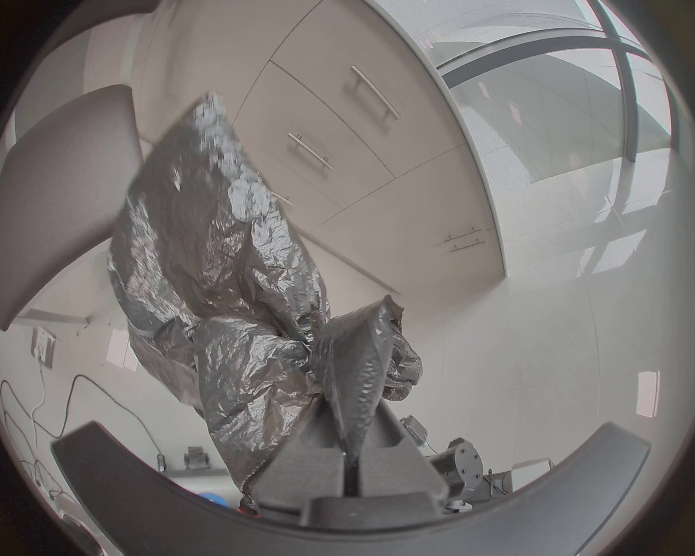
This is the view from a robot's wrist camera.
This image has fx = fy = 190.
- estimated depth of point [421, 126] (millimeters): 346
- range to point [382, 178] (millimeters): 511
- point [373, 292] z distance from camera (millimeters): 1230
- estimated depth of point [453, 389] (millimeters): 813
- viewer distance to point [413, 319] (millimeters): 1129
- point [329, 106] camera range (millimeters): 337
